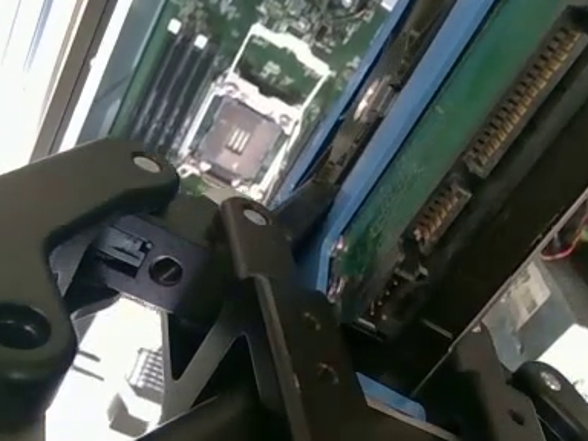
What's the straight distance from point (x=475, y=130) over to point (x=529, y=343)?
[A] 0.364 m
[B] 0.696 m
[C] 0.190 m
A

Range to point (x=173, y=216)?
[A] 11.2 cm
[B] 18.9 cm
A

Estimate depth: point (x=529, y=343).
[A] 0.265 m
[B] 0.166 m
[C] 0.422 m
C

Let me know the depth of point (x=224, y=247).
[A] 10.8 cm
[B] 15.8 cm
A

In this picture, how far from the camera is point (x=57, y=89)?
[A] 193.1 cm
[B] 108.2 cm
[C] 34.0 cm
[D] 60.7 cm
C

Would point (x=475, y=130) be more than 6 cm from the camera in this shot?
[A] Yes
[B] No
A

